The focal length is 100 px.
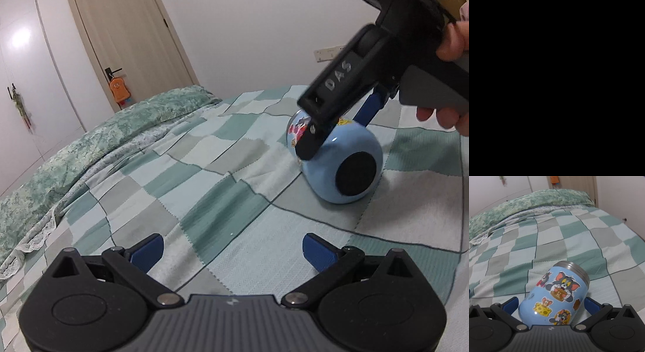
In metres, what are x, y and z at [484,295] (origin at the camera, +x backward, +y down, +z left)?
(-0.225, 0.085, 0.207)

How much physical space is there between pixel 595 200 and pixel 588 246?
6.528 ft

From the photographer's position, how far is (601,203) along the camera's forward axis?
5.353ft

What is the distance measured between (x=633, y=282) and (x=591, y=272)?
0.345ft

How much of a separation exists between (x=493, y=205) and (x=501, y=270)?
5.978ft

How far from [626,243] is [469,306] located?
20.71 inches

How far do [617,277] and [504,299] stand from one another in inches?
10.70

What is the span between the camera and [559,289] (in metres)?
0.11

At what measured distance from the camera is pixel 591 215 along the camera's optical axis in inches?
17.93

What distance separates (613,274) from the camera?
20.3 cm

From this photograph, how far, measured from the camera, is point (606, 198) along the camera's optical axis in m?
1.41

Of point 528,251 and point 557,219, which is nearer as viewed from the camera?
point 528,251

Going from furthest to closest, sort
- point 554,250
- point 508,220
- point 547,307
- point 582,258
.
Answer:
point 508,220 → point 554,250 → point 582,258 → point 547,307

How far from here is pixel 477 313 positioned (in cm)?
5.7

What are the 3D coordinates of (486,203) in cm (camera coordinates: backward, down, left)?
(-126.1, -116.8, 126.5)

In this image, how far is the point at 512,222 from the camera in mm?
550

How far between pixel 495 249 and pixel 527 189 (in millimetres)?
1560

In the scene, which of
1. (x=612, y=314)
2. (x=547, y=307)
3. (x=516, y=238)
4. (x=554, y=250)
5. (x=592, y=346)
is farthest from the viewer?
(x=516, y=238)

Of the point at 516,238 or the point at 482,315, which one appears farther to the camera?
the point at 516,238

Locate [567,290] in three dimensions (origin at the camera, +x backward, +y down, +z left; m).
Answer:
(-0.114, 0.030, -0.012)

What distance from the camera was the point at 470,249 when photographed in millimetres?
508

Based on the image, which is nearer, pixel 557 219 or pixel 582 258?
pixel 582 258

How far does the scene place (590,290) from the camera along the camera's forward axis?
0.19 meters
